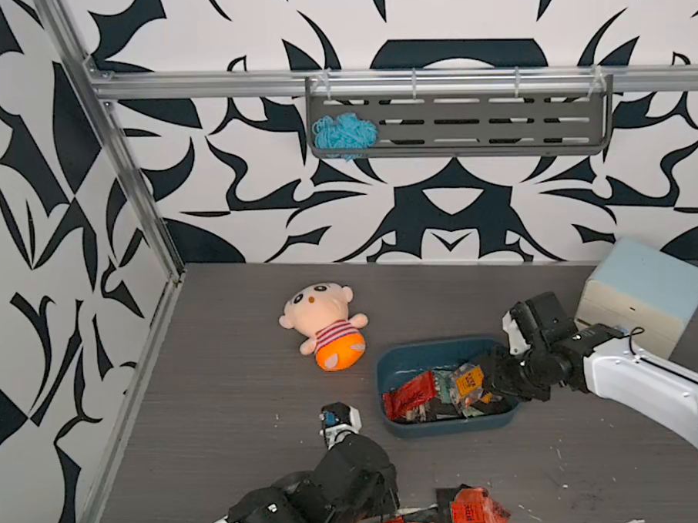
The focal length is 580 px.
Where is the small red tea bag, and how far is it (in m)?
(407, 402), 0.984 m
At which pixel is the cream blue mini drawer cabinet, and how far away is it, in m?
(658, 293), 1.007 m
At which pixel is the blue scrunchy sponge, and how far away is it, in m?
(344, 132), 0.920 m
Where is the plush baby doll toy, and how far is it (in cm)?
(320, 310), 104.7 cm
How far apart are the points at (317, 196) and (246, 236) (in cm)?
18.1
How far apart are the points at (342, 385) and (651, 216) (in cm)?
70.3
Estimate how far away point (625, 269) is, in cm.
100.4
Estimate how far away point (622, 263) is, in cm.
101.2
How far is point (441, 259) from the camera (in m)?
1.251
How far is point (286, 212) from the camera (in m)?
1.167
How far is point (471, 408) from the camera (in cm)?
96.2
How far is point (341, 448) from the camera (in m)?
0.602
